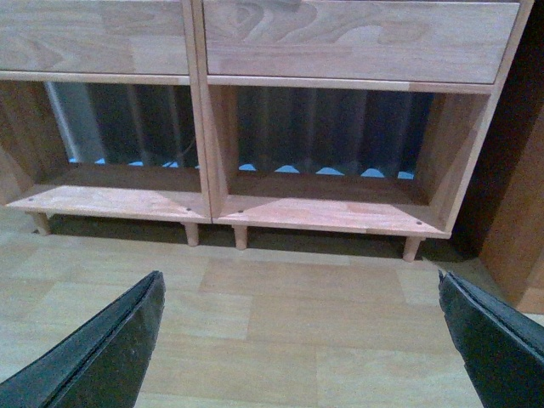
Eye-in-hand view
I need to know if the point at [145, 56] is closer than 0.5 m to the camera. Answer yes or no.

No

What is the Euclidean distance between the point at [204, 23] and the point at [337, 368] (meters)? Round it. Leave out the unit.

0.70

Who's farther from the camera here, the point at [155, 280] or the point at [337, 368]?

point at [337, 368]

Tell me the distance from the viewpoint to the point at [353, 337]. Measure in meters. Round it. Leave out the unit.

0.70

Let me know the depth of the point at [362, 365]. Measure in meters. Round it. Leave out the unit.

0.65

